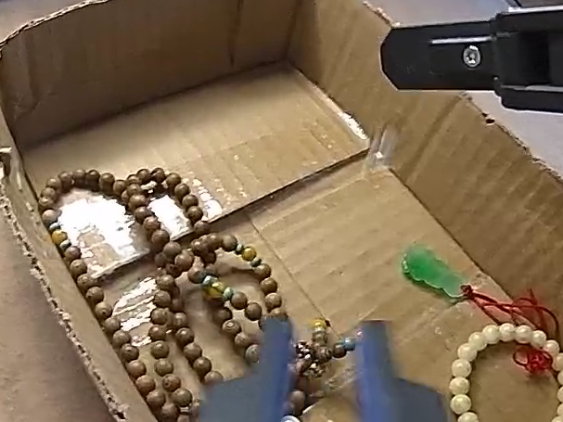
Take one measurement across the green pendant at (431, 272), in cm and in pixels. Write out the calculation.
Actual size: about 3.1 cm
Edge pixels: (402, 254), (462, 292)
Apparent size = sqrt((462 - 402)^2 + (292 - 254)^2) = 71 px
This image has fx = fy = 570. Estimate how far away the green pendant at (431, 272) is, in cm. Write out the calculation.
Depth = focal length * actual size / apparent size = 570 * 3.1 / 71 = 24.9 cm
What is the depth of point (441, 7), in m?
0.413
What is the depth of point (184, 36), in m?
0.260
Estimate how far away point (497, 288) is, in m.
0.247
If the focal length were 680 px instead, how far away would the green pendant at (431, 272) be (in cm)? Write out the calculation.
Depth = focal length * actual size / apparent size = 680 * 3.1 / 71 = 29.7 cm
